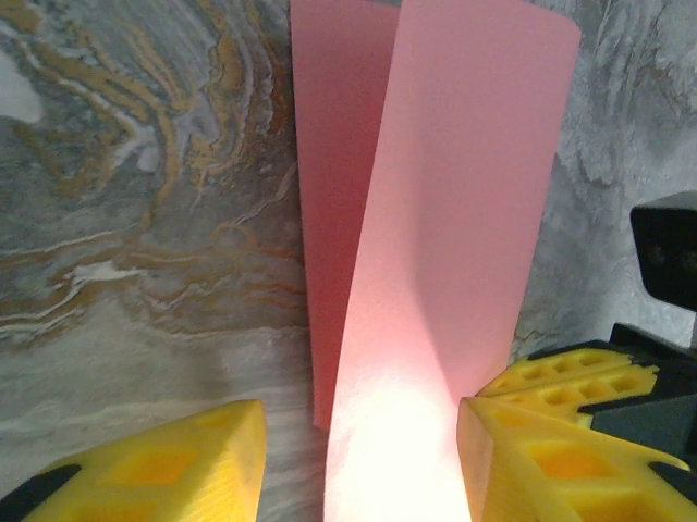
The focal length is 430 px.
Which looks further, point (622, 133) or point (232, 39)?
point (622, 133)

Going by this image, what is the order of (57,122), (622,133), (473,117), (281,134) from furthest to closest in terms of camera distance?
(622,133) > (473,117) > (281,134) > (57,122)

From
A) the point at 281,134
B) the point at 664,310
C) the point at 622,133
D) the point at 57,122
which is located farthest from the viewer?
the point at 664,310

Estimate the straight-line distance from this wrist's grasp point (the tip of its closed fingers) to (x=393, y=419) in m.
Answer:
0.042

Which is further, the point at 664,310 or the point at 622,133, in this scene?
the point at 664,310

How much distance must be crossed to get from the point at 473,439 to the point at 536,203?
0.317 feet

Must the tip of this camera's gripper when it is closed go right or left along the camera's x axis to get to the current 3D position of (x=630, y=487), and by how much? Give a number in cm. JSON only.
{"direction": "right", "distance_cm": 3.6}

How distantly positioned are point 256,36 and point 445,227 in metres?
0.067

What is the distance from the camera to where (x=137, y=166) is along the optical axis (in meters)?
0.075

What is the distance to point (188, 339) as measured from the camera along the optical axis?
0.090 meters

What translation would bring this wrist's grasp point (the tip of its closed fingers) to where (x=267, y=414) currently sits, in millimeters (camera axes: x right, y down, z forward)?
(-23, 4, 15)

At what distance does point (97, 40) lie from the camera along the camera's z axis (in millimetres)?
67

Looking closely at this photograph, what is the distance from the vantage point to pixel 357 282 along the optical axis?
0.104 metres

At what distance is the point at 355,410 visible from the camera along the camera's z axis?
0.395 ft

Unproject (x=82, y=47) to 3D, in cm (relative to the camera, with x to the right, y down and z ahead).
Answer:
(-4.3, -3.4, 6.6)

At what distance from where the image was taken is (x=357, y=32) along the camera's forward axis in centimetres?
9.5

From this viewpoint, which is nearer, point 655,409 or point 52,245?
point 52,245

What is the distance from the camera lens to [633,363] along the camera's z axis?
166 mm

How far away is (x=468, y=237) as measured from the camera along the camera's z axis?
12.8cm

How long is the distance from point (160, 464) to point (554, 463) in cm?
6.7

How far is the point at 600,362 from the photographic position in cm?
17.4

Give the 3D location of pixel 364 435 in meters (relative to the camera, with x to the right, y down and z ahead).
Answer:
(0.003, 0.051, 0.126)

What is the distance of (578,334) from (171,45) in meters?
0.224

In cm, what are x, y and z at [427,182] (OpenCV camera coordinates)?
(1.9, -2.0, 11.0)

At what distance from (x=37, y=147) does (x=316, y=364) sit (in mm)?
76

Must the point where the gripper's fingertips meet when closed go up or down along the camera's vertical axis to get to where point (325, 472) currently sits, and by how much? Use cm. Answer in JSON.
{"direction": "down", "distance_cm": 2.8}
